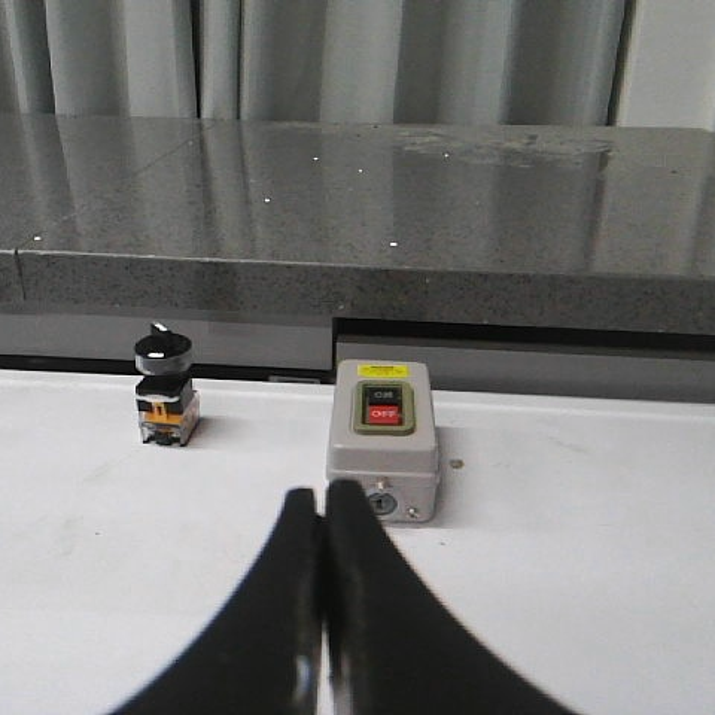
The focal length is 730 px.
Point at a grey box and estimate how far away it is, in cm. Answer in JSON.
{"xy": [382, 458], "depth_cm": 37.8}
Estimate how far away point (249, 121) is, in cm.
106.4
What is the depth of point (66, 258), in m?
0.509
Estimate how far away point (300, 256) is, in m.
0.510
